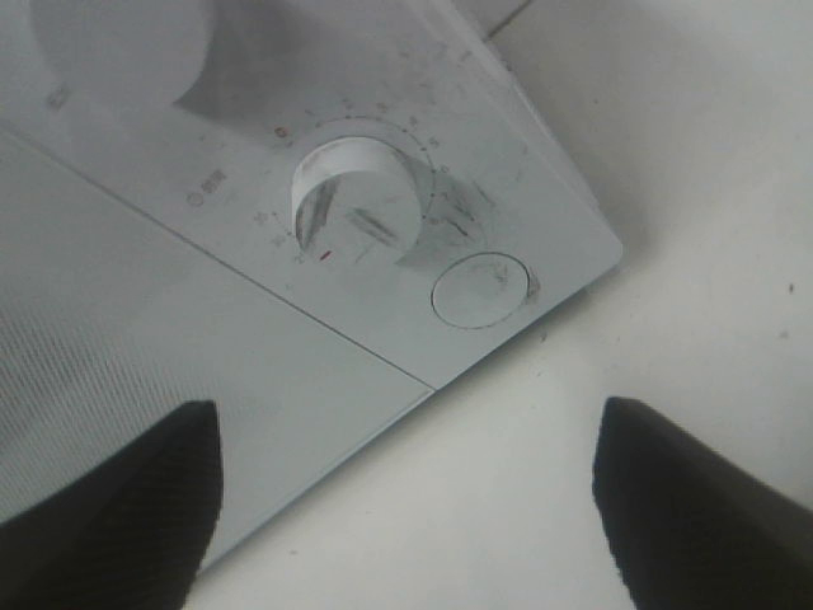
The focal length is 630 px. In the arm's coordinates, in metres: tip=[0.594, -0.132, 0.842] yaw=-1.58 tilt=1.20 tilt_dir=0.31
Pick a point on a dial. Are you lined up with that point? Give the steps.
Dial: pixel (353, 191)
Where the gripper would land if lowered straight down: (635, 583)
Offset right in the picture: about -0.013 m
Offset up in the picture: about 0.076 m
Picture right, in the arm's axes = (cos(yaw), sin(yaw)) = (cos(-1.58), sin(-1.58)) = (-0.009, -1.000)
Picture up, in the arm's axes = (-sin(yaw), cos(yaw)) = (1.000, -0.009)
Move = offset right * picture right + offset up * picture up = -0.013 * (-0.009, -1.000) + 0.076 * (1.000, -0.009) = (0.076, 0.012) m
Goal = tip + move = (0.594, -0.132) + (0.076, 0.012) = (0.670, -0.120) m
Distance to move = sqrt(0.076^2 + 0.012^2) = 0.077 m
Lined up (within 0.02 m)? 0.077 >= 0.02, so no
